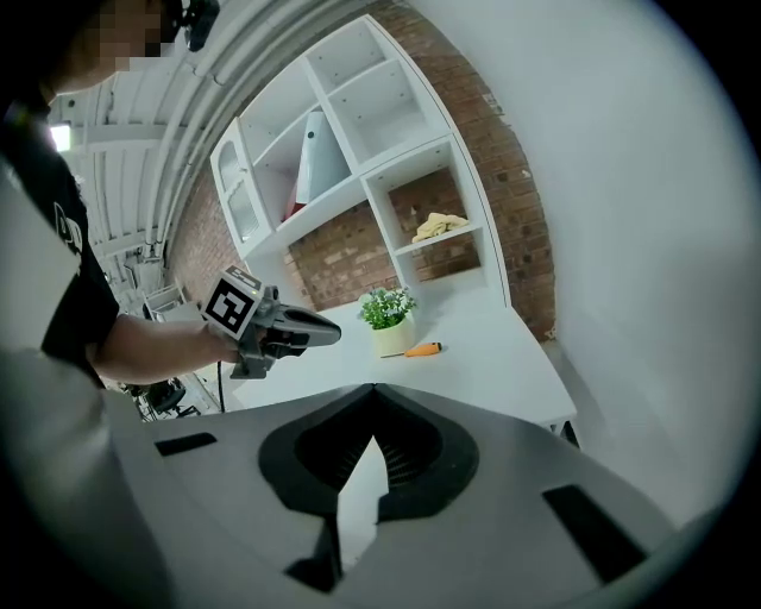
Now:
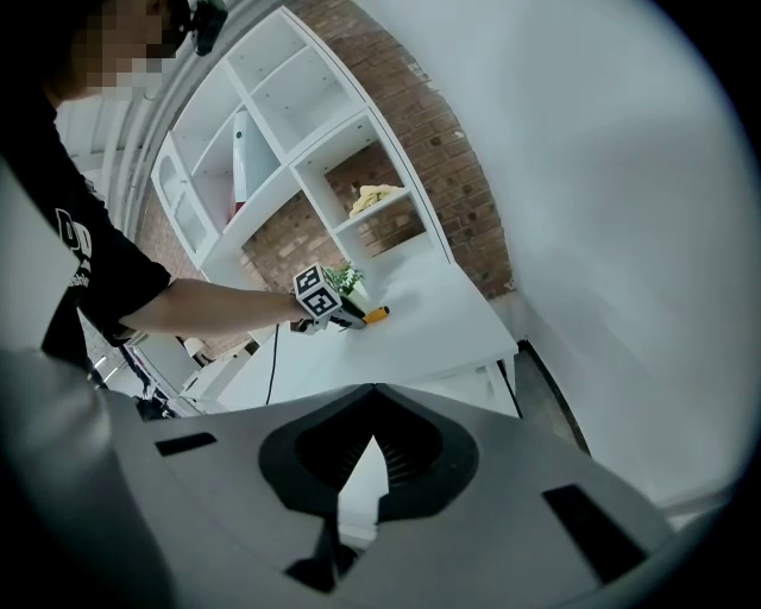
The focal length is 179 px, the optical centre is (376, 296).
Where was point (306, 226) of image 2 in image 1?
[358, 239]
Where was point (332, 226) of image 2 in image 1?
[393, 247]
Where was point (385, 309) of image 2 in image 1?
[438, 346]
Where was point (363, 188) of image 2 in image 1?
[432, 215]
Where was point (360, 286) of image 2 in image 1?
[410, 314]
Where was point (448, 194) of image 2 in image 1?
[508, 232]
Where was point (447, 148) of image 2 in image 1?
[513, 185]
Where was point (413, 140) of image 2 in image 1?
[480, 173]
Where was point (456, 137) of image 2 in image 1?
[522, 176]
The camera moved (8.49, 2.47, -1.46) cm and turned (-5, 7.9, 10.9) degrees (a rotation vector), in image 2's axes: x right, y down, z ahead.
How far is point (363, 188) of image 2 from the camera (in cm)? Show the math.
In image 1: (432, 215)
Lens distortion: too large to triangulate
Depth ≈ 48.9 cm
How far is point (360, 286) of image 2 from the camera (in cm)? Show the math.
In image 1: (410, 314)
Lens distortion: small
Corrected for the turn = (410, 314) rotated by (5, -7.9, -10.9) degrees = (386, 294)
Disparity in x = 386 - 360 = 26 px
Pixels from centre = 386 - 376 = 10 px
Depth = (focal length * move right - pixels from centre * move ahead) / disparity = (179 * 8.49 - 10 * (-1.46)) / 26 = (1519.71 - (-14.6)) / 26 = 1534.31 / 26 = 59.0 cm
